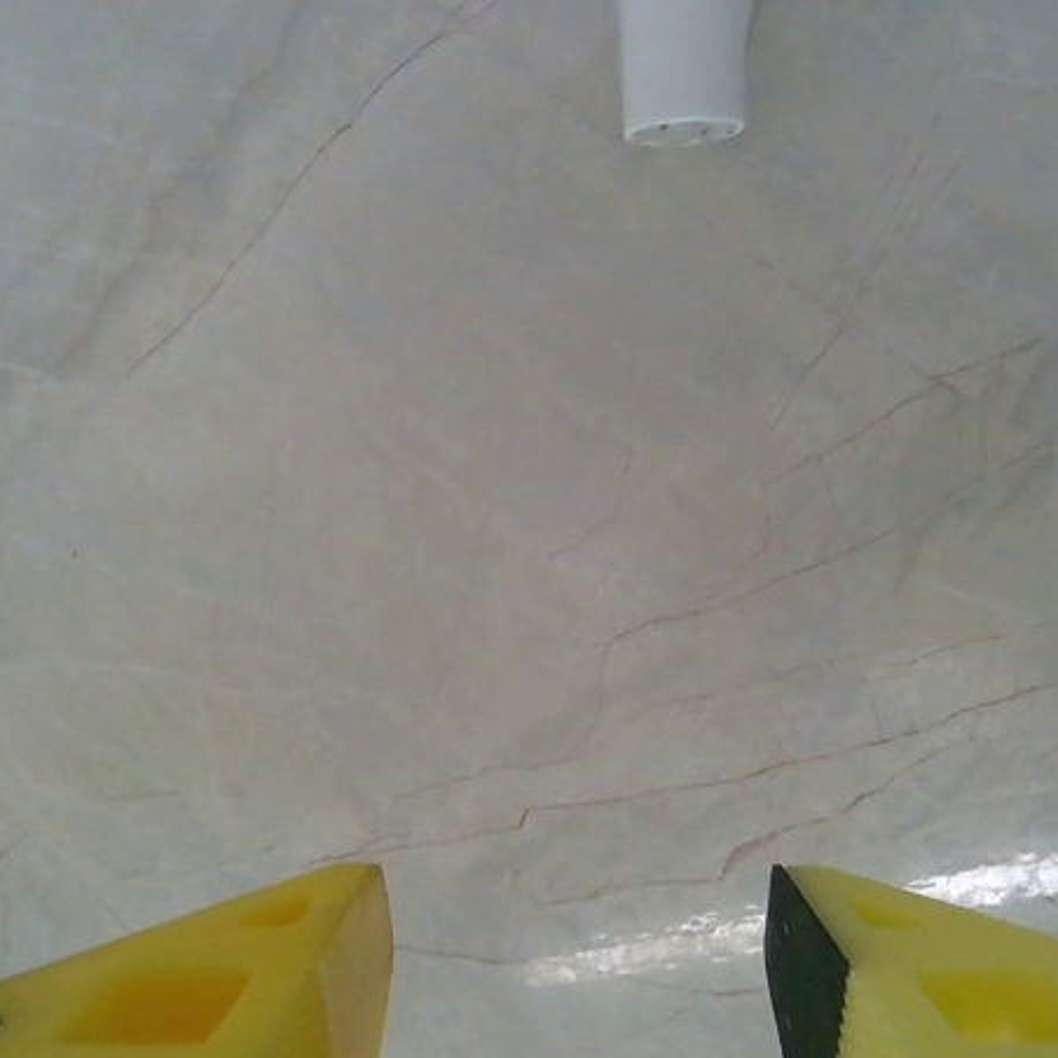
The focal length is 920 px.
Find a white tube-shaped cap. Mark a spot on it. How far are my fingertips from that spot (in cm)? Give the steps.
Where the fingertips would meet: at (579, 911), depth ≈ 9.3 cm
White tube-shaped cap: at (682, 45), depth ≈ 11.5 cm
Ahead = object depth - fingertip depth = 11.5 - 9.3 = 2.2 cm
Right of the fingertips ≈ 1.3 cm
Down from the fingertips ≈ -10.0 cm
Distance = √(ahead² + right² + down²) = √(2.2² + 1.3² + (-10.0)²) = 10.3 cm
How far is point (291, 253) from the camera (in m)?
0.146
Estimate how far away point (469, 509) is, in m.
0.146
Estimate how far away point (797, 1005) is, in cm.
8.2
